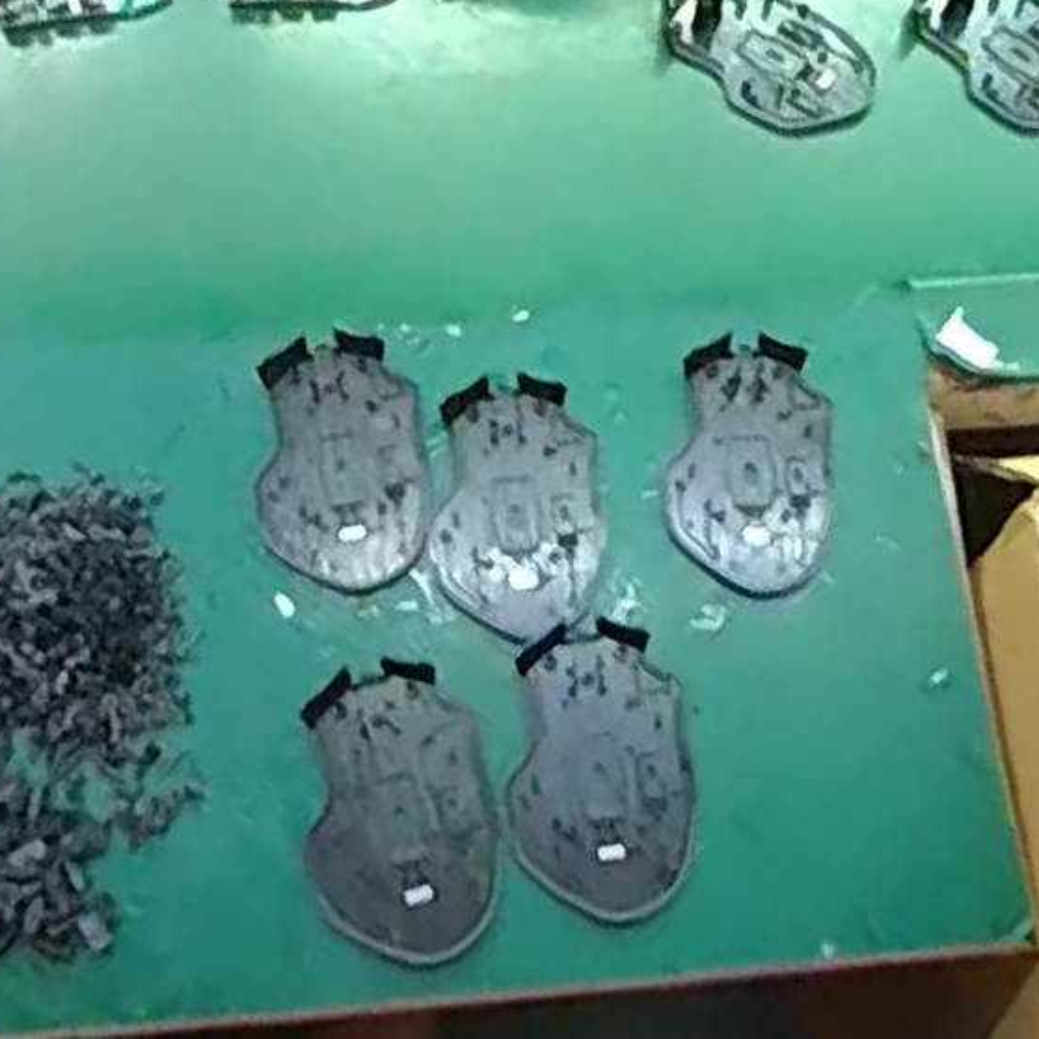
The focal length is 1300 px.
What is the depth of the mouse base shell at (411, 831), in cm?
52.2
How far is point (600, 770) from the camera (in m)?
0.527
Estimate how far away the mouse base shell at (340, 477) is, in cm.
57.8
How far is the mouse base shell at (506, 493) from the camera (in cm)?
57.3
